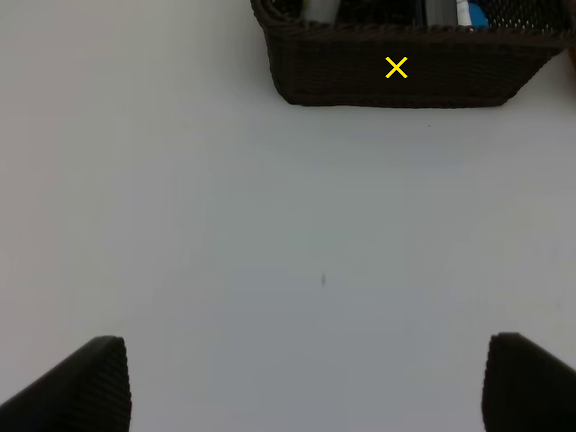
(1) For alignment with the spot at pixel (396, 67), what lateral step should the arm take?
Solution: 8.9 cm to the right
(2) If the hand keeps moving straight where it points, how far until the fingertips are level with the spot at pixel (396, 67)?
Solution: around 38.9 cm
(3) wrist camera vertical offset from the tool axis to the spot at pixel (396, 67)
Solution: 1.0 cm up
